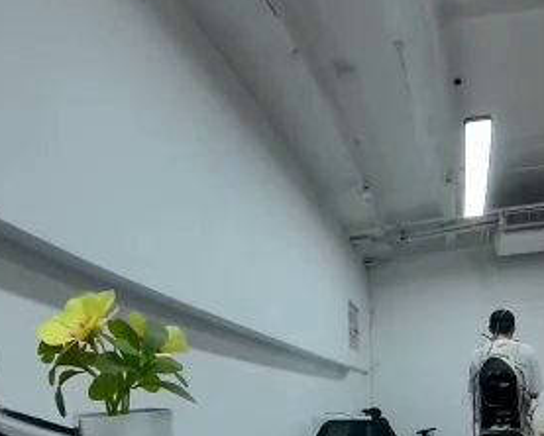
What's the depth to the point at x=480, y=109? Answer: Its depth is about 2333 millimeters.
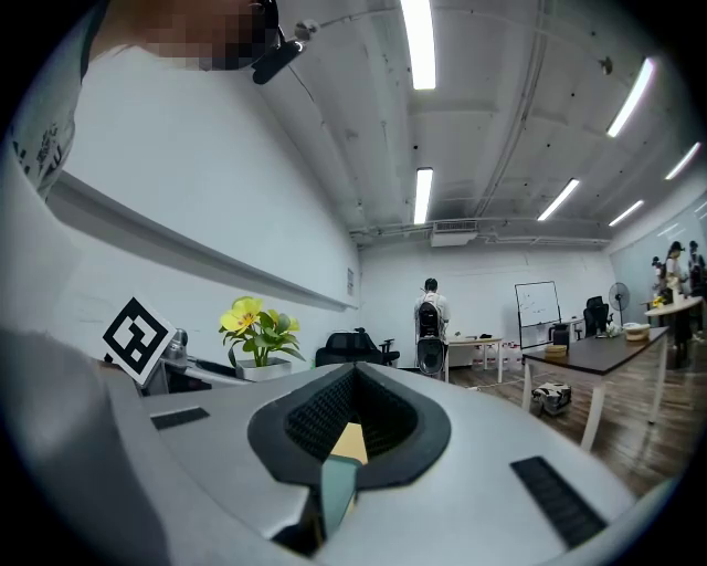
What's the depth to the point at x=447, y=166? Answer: Its depth is about 2225 millimeters.
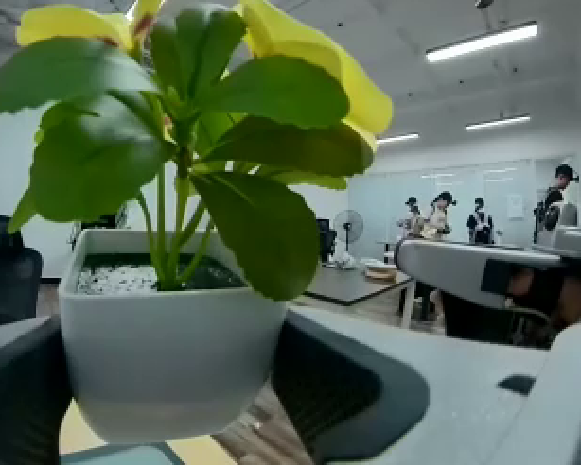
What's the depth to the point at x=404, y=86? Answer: Its depth is about 5594 millimeters.
